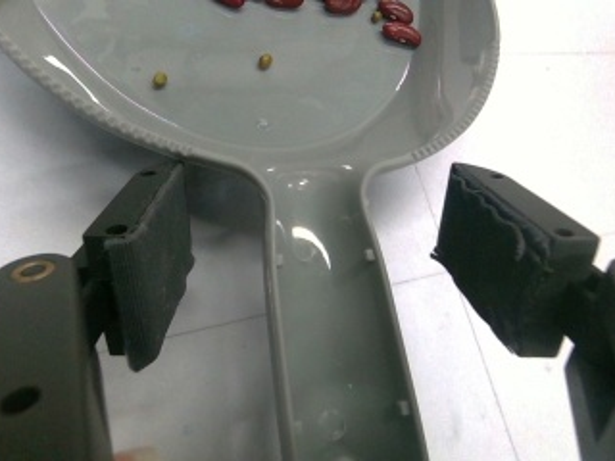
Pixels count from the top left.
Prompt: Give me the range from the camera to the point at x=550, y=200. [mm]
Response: 175 mm

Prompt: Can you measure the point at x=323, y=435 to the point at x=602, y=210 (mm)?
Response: 174 mm

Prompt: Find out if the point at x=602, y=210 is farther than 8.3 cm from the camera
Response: Yes

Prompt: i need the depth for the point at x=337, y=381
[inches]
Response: 3 in

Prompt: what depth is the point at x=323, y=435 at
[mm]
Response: 70 mm

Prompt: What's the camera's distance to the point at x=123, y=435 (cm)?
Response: 10 cm

